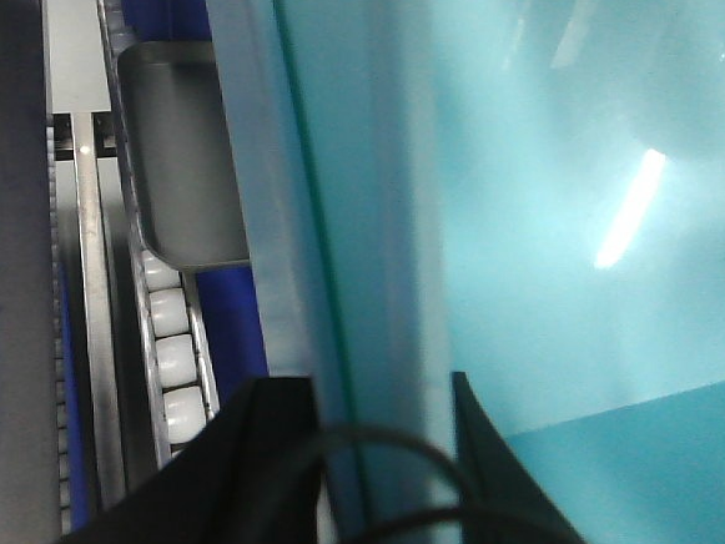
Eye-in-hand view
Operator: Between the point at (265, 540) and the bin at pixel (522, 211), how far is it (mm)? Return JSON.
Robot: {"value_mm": 153}
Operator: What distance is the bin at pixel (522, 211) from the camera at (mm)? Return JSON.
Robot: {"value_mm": 204}
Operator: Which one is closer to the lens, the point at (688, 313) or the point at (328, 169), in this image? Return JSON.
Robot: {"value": "point at (328, 169)"}
